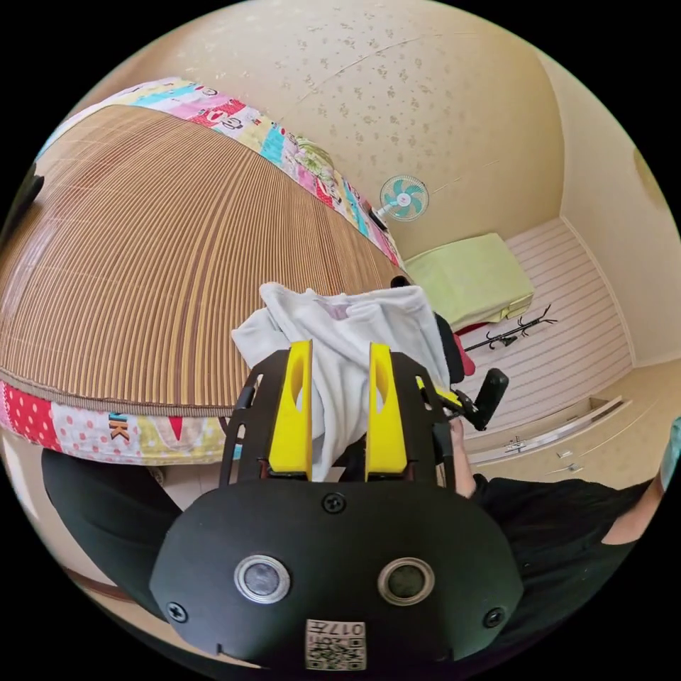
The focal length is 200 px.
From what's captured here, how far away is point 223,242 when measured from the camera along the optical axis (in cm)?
28.4

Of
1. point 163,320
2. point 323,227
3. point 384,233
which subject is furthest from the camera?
point 384,233

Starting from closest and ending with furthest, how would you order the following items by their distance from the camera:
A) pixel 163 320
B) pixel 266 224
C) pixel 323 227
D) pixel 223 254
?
pixel 163 320 < pixel 223 254 < pixel 266 224 < pixel 323 227

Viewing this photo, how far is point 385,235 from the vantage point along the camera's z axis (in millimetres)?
1352

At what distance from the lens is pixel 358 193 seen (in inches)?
50.61

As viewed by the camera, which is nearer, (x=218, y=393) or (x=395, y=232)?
(x=218, y=393)

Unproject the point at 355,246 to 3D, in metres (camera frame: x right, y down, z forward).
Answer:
(0.049, -0.422, 0.769)

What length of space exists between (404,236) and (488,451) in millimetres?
2489

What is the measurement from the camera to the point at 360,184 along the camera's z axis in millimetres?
1220

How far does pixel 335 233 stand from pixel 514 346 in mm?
2317

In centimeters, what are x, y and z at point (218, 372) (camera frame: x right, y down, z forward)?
(-15.3, 2.9, 21.9)

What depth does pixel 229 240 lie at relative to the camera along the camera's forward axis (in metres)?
0.296

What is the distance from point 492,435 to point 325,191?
9.155 feet

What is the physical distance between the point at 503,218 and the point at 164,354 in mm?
2788

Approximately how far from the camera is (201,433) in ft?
0.594

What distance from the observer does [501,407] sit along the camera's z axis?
1844mm

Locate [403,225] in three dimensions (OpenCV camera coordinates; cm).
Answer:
(57.4, -117.6, 165.8)

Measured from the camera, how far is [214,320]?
0.776 ft

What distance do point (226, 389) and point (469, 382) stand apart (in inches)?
101.97

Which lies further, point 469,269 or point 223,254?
point 469,269

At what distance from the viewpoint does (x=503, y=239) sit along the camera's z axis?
179.8 centimetres

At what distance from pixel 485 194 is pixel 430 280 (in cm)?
110.7

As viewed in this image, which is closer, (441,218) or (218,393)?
(218,393)
